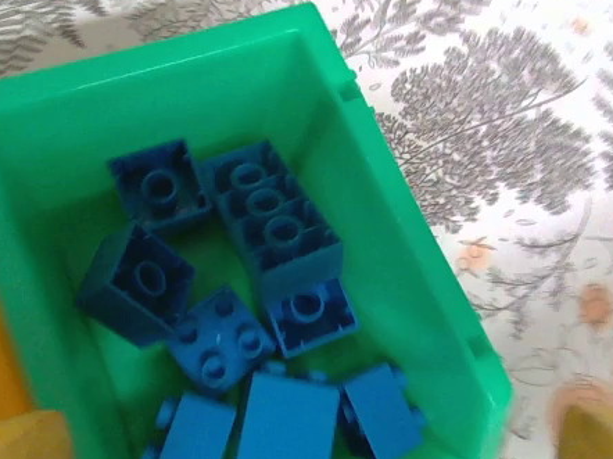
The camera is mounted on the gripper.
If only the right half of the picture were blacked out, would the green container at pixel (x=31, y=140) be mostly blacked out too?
no
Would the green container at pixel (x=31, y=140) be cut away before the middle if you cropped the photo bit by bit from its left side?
yes
